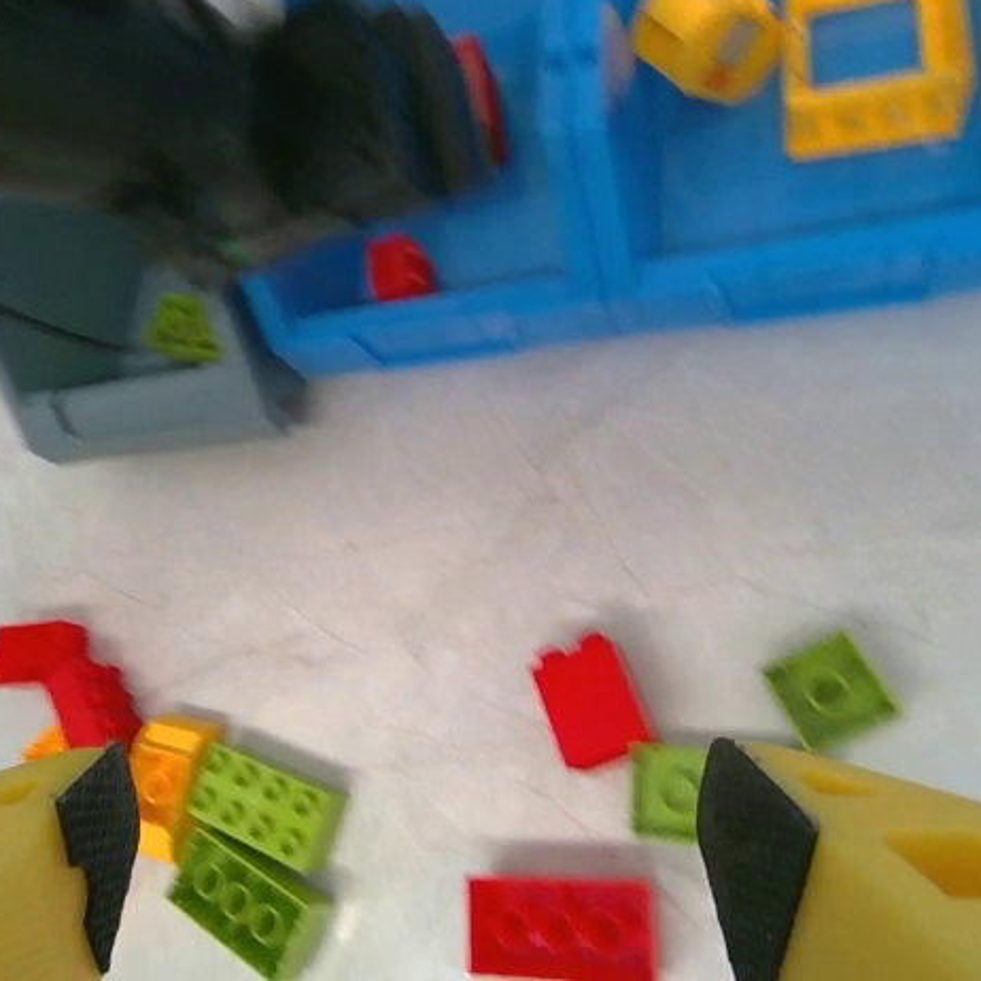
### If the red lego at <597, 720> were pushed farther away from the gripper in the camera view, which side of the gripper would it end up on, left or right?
right

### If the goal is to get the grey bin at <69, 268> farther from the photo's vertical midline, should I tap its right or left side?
right

